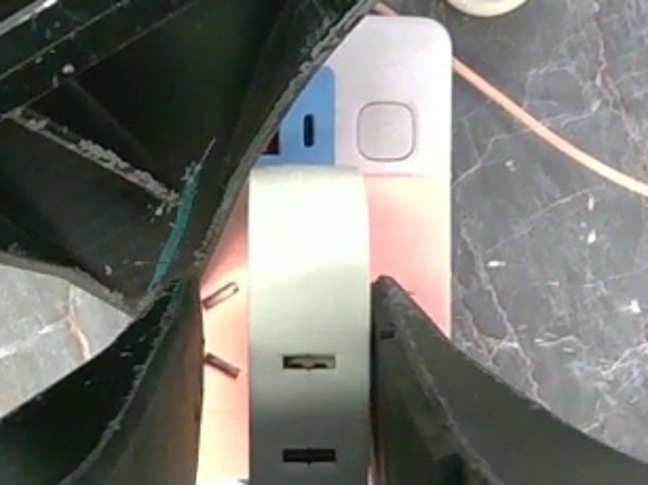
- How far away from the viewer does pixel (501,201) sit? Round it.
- I'd estimate 0.28 meters.
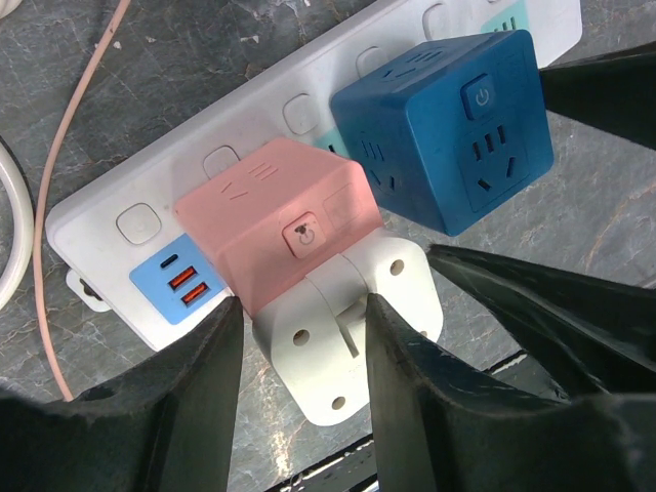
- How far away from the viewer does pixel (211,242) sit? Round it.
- I'd estimate 0.14 meters.
